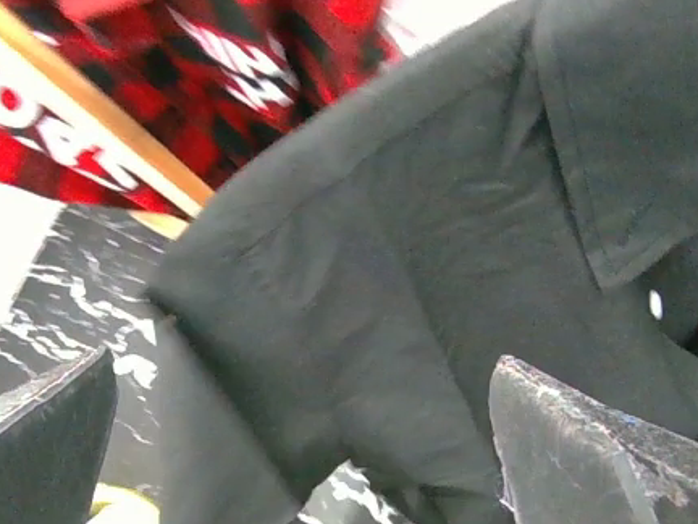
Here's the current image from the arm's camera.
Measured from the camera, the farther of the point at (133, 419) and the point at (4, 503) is the point at (133, 419).
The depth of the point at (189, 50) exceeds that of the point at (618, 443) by 34 centimeters.
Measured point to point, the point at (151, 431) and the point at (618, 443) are 56 centimeters apart.
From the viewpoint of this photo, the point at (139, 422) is 59 centimeters away.
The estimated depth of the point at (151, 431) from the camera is 59 centimeters.
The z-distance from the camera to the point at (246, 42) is 36 centimeters.
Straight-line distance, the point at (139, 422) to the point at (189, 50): 35 centimeters.
